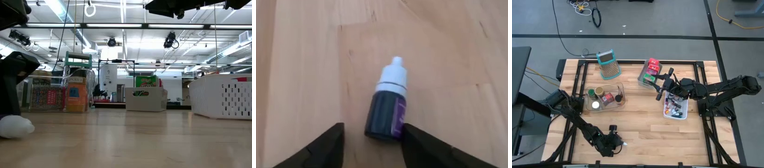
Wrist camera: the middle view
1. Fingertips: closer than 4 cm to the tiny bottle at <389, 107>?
yes
